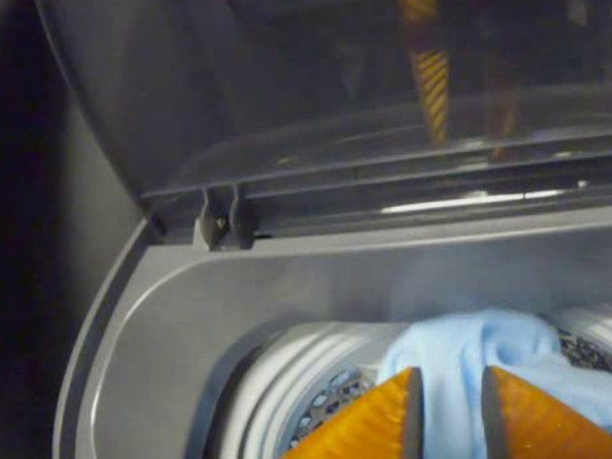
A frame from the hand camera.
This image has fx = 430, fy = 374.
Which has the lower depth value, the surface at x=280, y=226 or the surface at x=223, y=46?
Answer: The surface at x=223, y=46.
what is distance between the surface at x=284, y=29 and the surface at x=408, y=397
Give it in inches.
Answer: 6.2 inches.
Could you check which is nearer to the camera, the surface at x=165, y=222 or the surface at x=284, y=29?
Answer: The surface at x=284, y=29.
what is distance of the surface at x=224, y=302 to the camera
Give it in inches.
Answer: 9.5 inches.
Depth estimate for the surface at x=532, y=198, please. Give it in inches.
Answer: 6.5 inches.
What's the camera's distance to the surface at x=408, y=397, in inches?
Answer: 5.1 inches.
